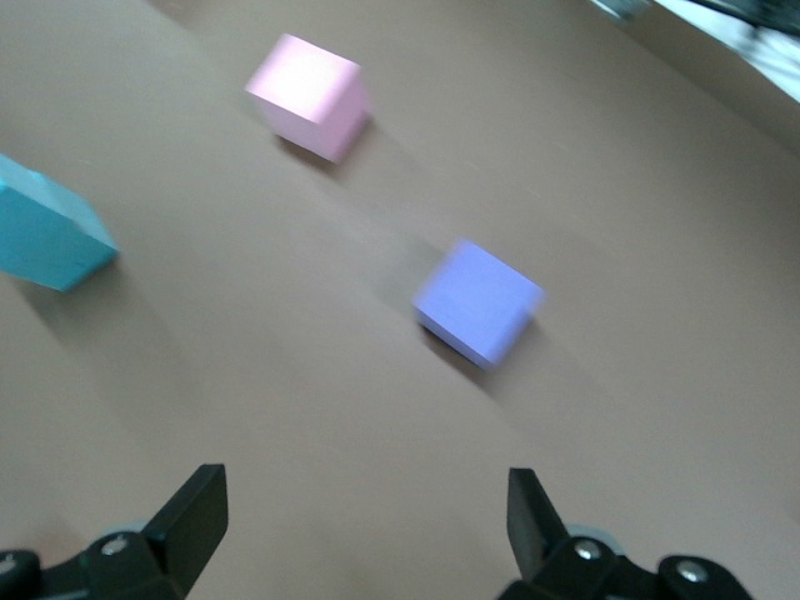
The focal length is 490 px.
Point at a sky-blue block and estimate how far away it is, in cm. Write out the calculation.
Location: (56, 243)
Opposite edges: (22, 277), (66, 189)
Apparent size = √((66 - 22)² + (277 - 189)²) = 98 px
Physical size ≈ 8.1 cm
Distance from the camera = focal length × physical size / apparent size = 490 × 8.1 / 98 = 40.5 cm
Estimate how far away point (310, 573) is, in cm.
34.8
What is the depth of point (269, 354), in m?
0.388
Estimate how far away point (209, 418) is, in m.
0.380
